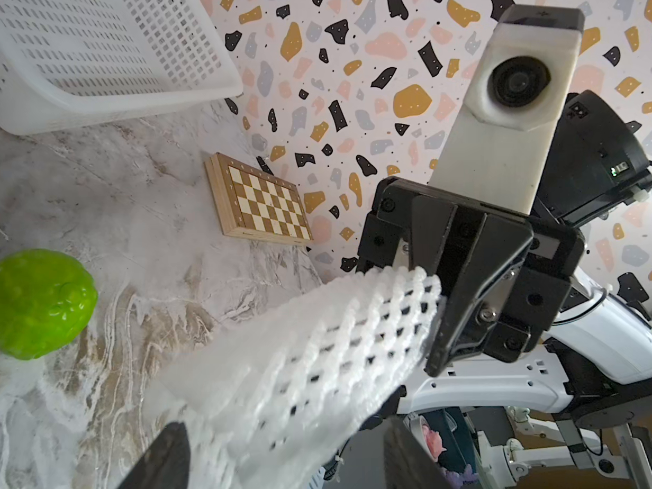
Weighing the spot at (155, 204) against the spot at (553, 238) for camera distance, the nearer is the spot at (553, 238).
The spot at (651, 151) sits 62.5 centimetres from the camera.
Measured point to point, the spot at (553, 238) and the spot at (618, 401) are 33.7 centimetres apart.
